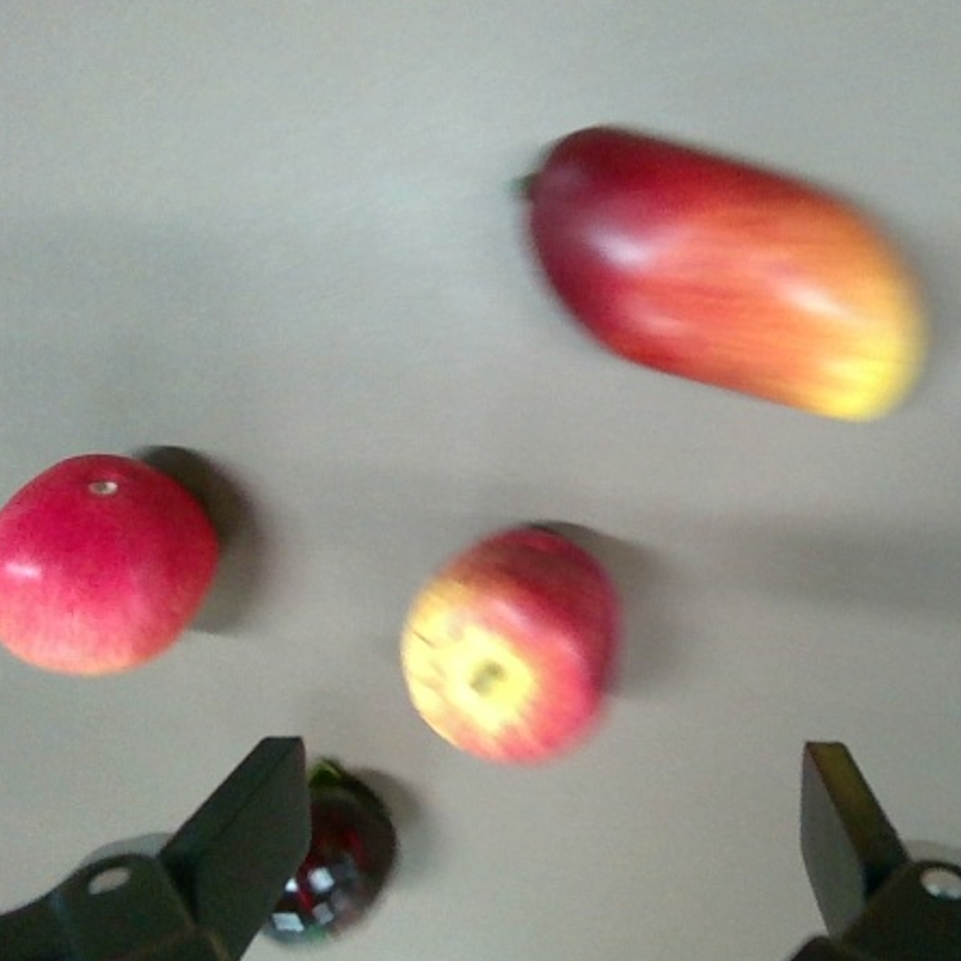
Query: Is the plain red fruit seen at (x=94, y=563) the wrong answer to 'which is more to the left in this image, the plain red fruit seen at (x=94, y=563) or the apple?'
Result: no
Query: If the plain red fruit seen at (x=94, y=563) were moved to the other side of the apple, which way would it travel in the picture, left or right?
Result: right
